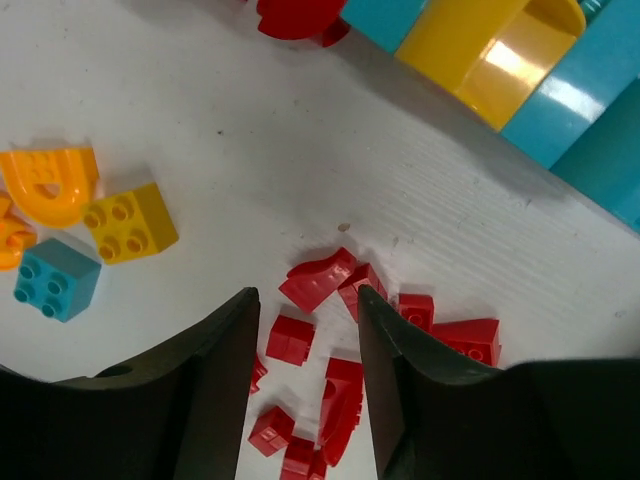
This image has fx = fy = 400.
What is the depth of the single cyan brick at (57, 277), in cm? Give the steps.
Actual size ≈ 3.6 cm
Edges: (40, 311), (72, 248)
Size in pixels = √((72 − 40)² + (311 − 248)²) = 71 px
Depth = focal length × actual size / size in pixels = 400 × 3.6 / 71 = 20.3 cm
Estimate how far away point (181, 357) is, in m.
0.08
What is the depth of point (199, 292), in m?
0.21
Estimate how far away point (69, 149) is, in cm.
18.8
